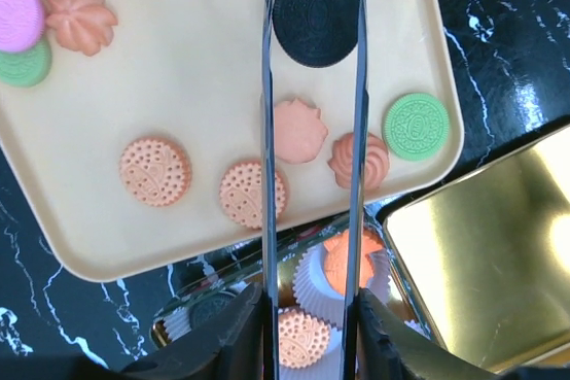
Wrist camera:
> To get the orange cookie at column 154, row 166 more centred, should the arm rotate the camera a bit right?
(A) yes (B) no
(B) no
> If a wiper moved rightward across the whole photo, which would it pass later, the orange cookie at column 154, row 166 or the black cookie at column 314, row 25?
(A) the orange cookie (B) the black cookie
(B) the black cookie
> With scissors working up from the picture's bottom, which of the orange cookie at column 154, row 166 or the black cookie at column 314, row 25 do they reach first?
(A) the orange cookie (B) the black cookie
(A) the orange cookie
